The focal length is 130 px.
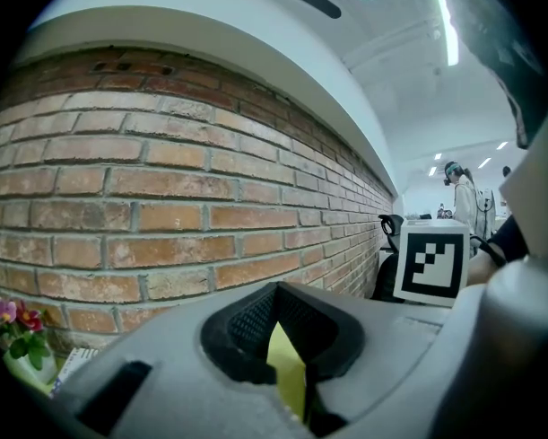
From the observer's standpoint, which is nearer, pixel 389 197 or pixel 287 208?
pixel 287 208

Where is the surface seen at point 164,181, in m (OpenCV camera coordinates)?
(-0.189, -0.065, 0.191)

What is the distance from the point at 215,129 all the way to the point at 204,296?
344 millimetres

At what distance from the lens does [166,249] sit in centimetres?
18.9

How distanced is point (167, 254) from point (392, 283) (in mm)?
674

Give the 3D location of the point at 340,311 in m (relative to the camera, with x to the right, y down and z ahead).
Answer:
(0.037, 0.051, 0.063)

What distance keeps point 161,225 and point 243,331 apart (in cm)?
21.4

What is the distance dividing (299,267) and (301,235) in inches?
3.69

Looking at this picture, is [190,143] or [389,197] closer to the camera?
[190,143]

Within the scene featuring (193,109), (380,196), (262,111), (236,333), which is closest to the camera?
(236,333)

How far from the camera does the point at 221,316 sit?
0.061 m

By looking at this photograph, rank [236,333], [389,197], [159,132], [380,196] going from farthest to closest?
1. [389,197]
2. [380,196]
3. [159,132]
4. [236,333]

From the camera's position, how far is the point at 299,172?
15.93 inches

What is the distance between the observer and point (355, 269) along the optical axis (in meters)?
0.637

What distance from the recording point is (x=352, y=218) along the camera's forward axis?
638mm

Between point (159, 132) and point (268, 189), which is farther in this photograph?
point (268, 189)

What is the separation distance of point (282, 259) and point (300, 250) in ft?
0.227

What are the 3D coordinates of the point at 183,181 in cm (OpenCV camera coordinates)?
(-16.3, -6.8, 21.2)

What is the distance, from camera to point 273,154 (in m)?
0.346

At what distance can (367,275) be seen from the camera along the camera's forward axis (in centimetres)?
77.8

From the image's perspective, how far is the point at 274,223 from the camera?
332mm

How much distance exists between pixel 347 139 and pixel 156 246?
2.761ft

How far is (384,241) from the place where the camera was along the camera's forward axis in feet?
3.966
